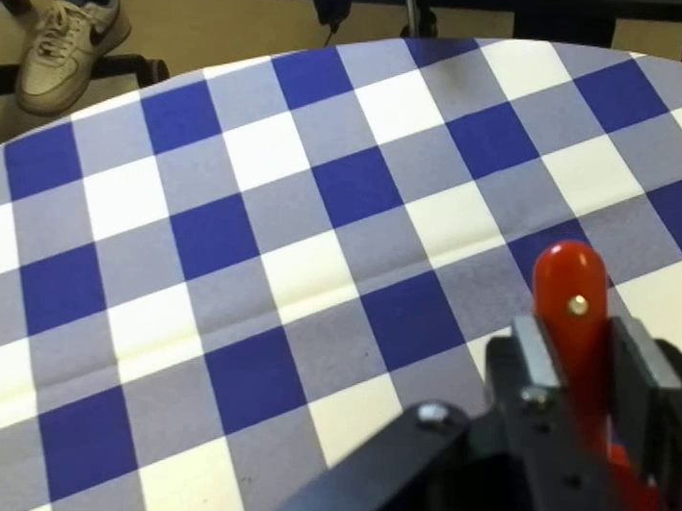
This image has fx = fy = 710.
Q: Of the checked tablecloth at (291, 229) and the spot at (5, 7), is the latter farther from the camera? True or false?
A: true
Q: Ranking the red-handled spoon at (570, 277) and the spot at (461, 420) by distance from the camera, which comes out farther?
A: the red-handled spoon at (570, 277)
Q: For this image, determine the depth of the spot at (346, 80). In cm, please.
A: 43.2 centimetres
Q: For this image, determine the depth of the spot at (88, 289). In cm, please.
A: 39.1 centimetres
Q: please estimate depth for the spot at (203, 156)
In cm, please.
A: 42.1 centimetres
Q: Is the spot at (380, 390) nearer than 60 centimetres to the camera or not? True or false?
A: true
Q: does the camera sit more than 20 centimetres from the spot at (309, 419)
True or false?
A: true
Q: How far is the checked tablecloth at (291, 229) to the red-handled spoon at (570, 277) (cm)?
A: 24.1 centimetres
